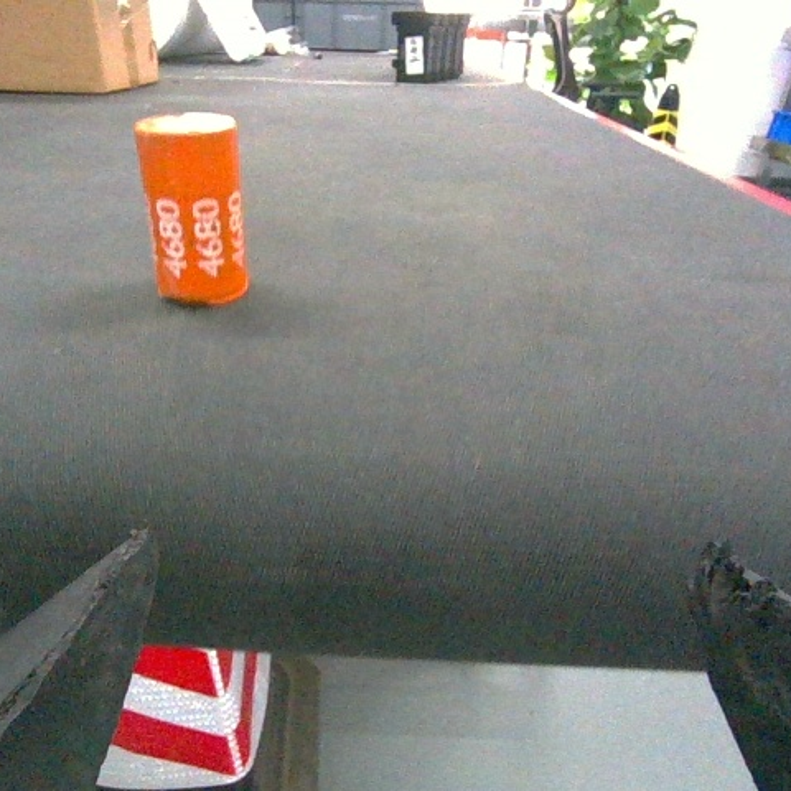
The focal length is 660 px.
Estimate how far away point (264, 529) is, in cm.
21.2
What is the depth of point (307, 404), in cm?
24.7
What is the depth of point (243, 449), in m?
0.228
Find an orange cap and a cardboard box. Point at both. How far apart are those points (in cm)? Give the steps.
Orange cap: at (187, 152), depth: about 28.0 cm
Cardboard box: at (70, 28), depth: about 101.9 cm
Offset in the image plane: about 60.3 cm
Depth offset = 101.9 - 28.0 = 73.9 cm
Straight-line distance = sqrt(offset in the image plane^2 + depth offset^2) = sqrt(60.3^2 + 73.9^2) = 95.4 cm
